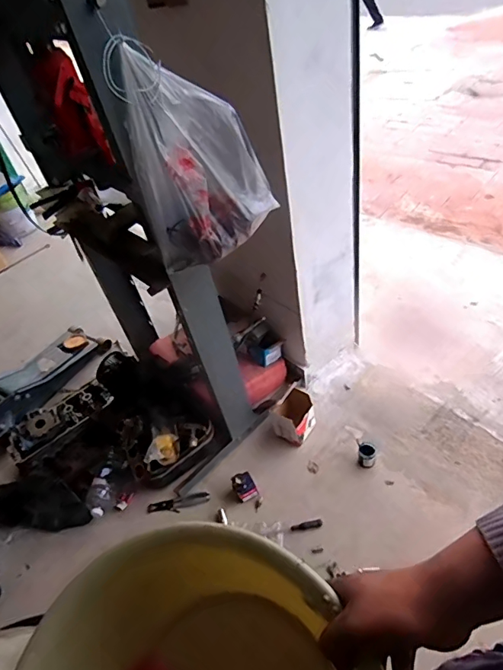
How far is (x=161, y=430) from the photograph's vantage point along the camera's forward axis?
1.614 meters

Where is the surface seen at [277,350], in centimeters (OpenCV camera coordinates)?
(9.8, 6.0, 176.0)

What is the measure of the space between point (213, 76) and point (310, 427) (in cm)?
125.2

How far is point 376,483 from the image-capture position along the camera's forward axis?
151.4 centimetres

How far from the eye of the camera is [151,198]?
39.48 inches

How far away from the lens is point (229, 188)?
1023mm

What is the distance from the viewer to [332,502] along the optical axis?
58.45 inches

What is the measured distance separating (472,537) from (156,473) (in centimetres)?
130.8

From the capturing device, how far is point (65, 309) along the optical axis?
2.498 meters

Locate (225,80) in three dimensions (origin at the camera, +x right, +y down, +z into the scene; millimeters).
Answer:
(-85, -851, 1531)

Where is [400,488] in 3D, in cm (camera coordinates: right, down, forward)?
(48.4, 49.9, 149.2)

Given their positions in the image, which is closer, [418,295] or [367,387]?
[367,387]

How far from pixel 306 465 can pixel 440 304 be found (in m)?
1.126

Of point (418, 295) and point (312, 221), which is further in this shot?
point (418, 295)

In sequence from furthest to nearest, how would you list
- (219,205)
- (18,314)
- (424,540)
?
(18,314) > (424,540) > (219,205)

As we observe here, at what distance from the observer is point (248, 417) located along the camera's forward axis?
5.483 feet

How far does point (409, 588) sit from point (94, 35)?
3.081ft

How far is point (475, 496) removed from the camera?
144.0 cm

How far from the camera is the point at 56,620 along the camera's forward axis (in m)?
0.484

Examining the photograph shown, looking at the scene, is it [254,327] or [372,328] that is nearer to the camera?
[254,327]

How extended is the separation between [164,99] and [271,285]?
2.703 feet

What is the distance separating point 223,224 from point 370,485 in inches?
38.88

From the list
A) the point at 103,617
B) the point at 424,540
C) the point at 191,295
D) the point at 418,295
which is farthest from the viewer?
the point at 418,295
